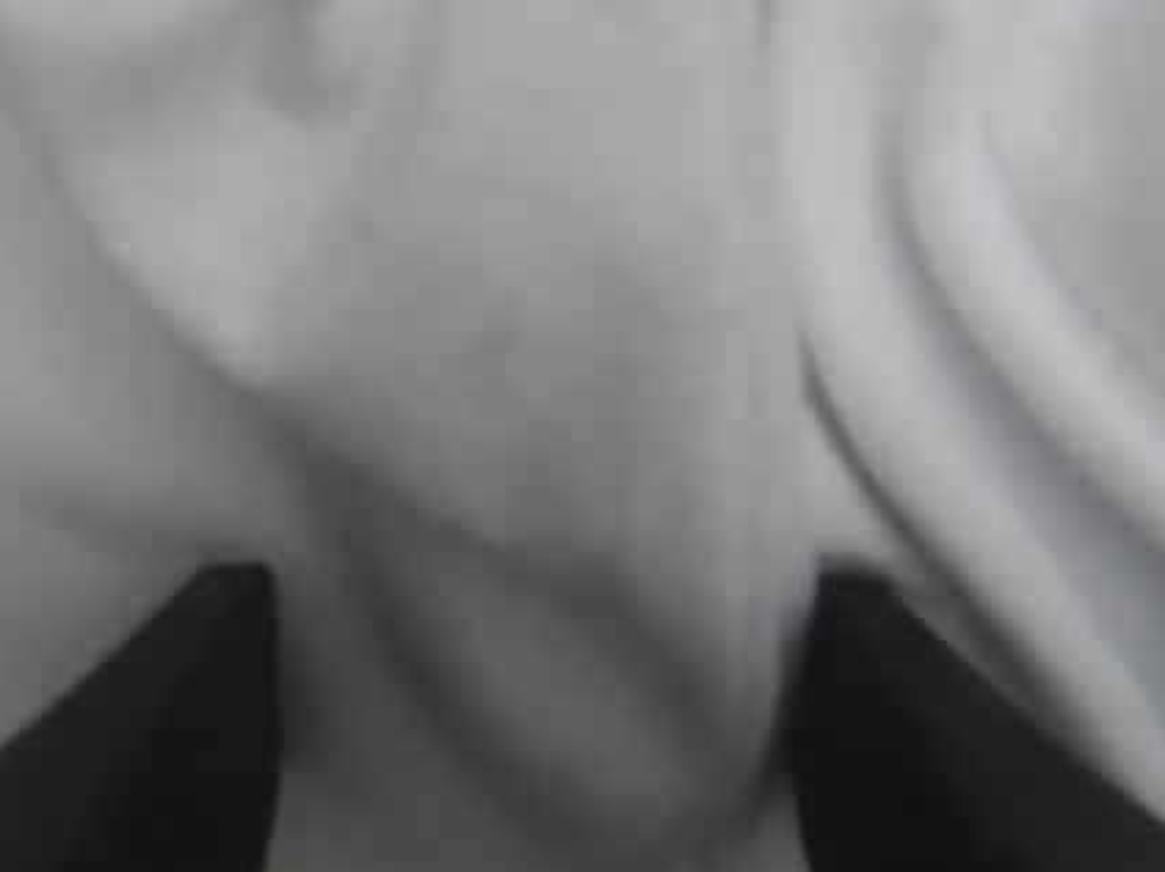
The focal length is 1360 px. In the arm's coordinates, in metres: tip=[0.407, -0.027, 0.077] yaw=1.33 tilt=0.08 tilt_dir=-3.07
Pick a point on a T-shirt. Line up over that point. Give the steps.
T-shirt: pixel (476, 128)
Spot straight below the gripper: (538, 669)
Error right in the image ≈ -0.005 m
Error up in the image ≈ 0.049 m
Image right, in the arm's axes = (cos(yaw), sin(yaw)) = (cos(1.33), sin(1.33)) = (0.238, 0.971)
Image up, in the arm's axes = (-sin(yaw), cos(yaw)) = (-0.971, 0.238)
Move = error right × image right + error up × image up = -0.005 × (0.238, 0.971) + 0.049 × (-0.971, 0.238) = (-0.049, 0.007) m
Goal = tip + move = (0.407, -0.027) + (-0.049, 0.007) = (0.358, -0.020) m
Length of the move = √((-0.049)² + 0.007²) = 0.049 m
Lined up to begin with (within 0.02 m)? 0.049 ≥ 0.02, so no
